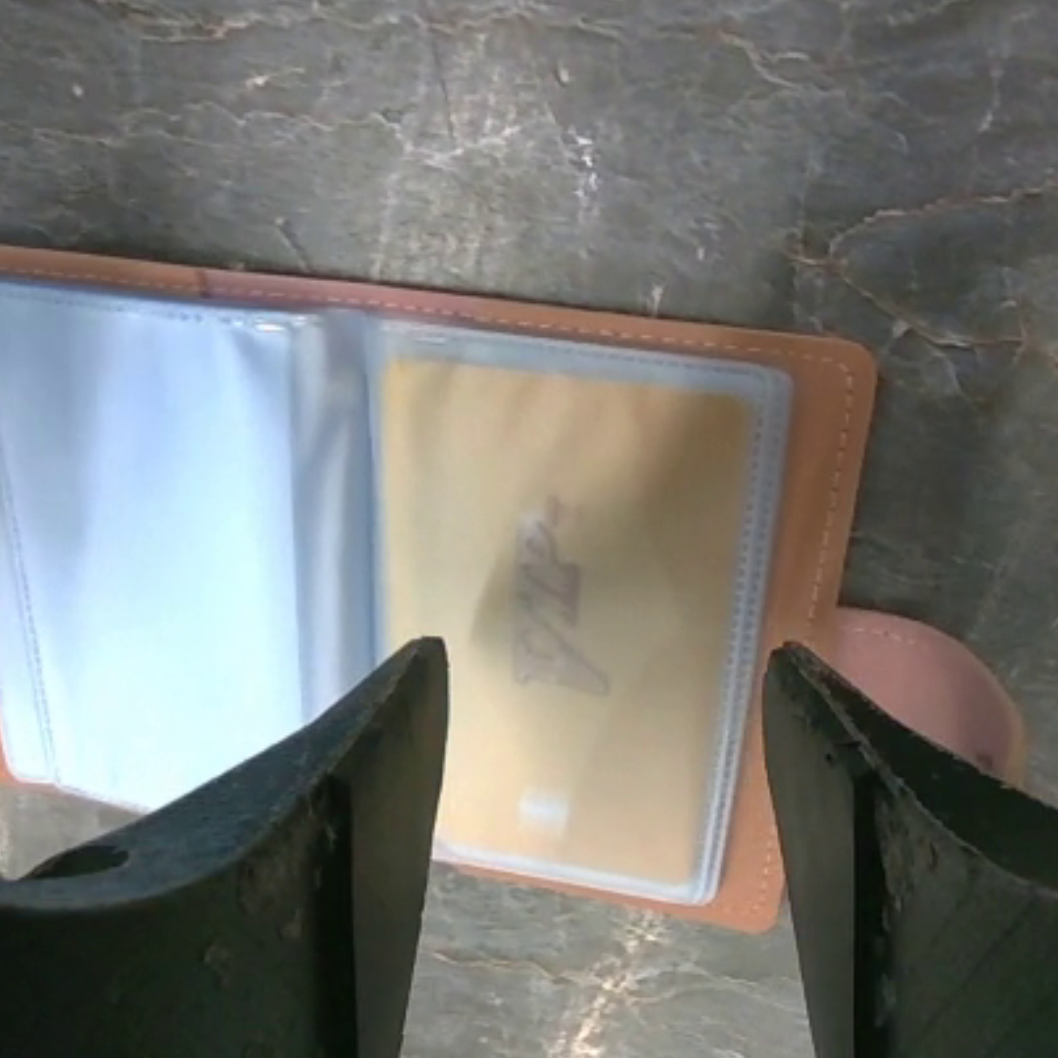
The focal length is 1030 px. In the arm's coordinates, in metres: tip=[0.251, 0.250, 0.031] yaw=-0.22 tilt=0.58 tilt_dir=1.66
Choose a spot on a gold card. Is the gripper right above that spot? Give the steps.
Gold card: pixel (559, 509)
Where the gripper would land: (618, 630)
Offset right in the picture ≈ -0.009 m
Offset up in the picture ≈ 0.021 m
Picture right, in the arm's axes = (cos(yaw), sin(yaw)) = (cos(-0.22), sin(-0.22)) = (0.976, -0.218)
Picture up, in the arm's axes = (-sin(yaw), cos(yaw)) = (0.218, 0.976)
Move = offset right × picture right + offset up × picture up = -0.009 × (0.976, -0.218) + 0.021 × (0.218, 0.976) = (-0.004, 0.022) m
New position = tip + move = (0.251, 0.250) + (-0.004, 0.022) = (0.247, 0.272) m
Distance to move = √((-0.004)² + 0.022²) = 0.022 m
Lined up (within 0.02 m)? 0.022 ≥ 0.02, so no
